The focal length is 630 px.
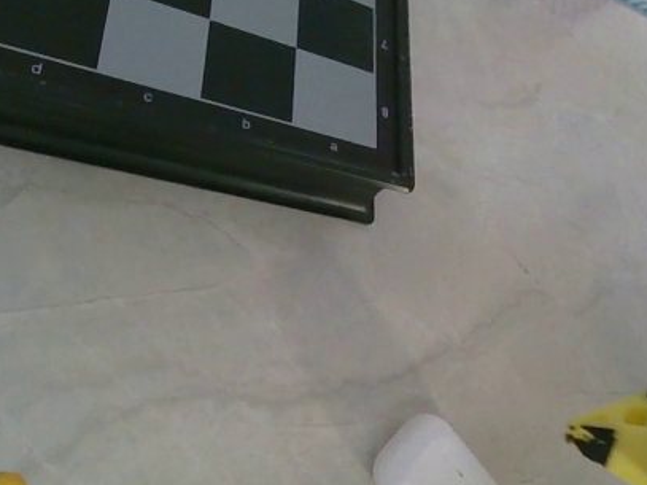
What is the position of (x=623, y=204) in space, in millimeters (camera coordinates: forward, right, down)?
(409, 200, -25)

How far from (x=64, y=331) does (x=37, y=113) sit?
84 mm

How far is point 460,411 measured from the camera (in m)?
0.300

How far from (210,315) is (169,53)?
0.108 metres

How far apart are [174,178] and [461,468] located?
0.586 feet

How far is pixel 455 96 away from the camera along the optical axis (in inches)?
14.85

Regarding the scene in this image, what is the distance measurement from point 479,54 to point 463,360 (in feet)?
0.662

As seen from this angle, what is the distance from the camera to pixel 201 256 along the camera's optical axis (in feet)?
0.899

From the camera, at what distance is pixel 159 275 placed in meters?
0.263

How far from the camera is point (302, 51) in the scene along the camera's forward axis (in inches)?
11.21

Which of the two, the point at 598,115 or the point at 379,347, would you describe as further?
the point at 598,115

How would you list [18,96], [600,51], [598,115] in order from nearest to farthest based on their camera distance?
[18,96], [598,115], [600,51]

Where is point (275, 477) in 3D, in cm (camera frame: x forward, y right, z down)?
(25.3, -2.0, 9.7)

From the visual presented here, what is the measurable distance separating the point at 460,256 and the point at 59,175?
7.87 inches

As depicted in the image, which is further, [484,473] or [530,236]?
[530,236]

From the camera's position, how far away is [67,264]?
25.0 centimetres

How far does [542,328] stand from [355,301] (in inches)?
4.60

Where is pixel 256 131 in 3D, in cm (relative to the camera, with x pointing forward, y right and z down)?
(26.0, -2.7, -4.6)

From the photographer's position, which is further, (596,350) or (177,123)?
(596,350)

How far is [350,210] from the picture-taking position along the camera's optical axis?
0.307m

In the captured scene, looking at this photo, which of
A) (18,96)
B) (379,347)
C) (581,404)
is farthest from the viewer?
(581,404)

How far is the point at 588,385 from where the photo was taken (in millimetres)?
341

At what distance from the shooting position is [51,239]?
0.250 meters
